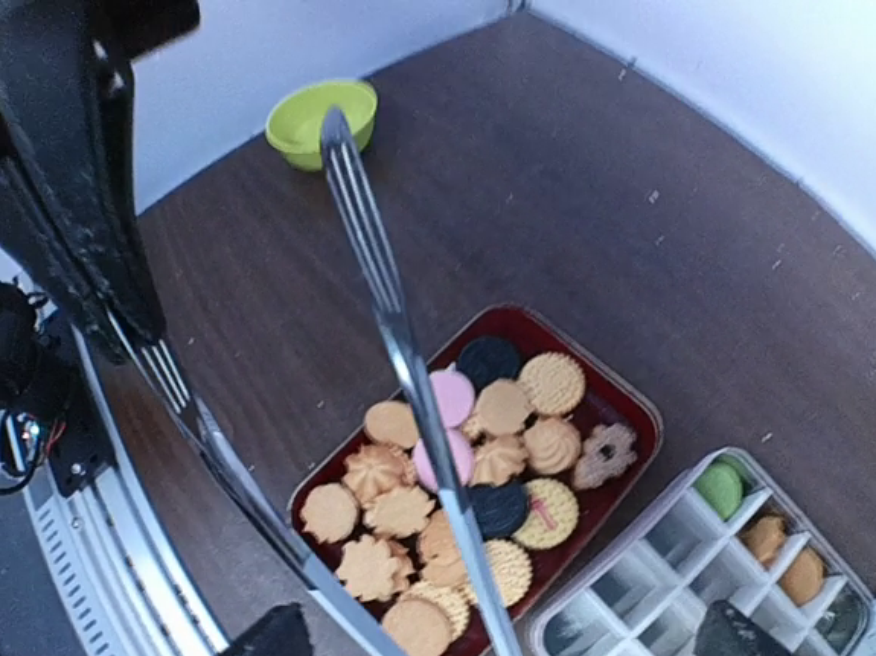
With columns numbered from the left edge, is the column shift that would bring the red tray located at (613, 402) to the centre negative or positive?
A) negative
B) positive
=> A
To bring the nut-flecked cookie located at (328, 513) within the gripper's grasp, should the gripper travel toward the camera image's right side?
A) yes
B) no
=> B
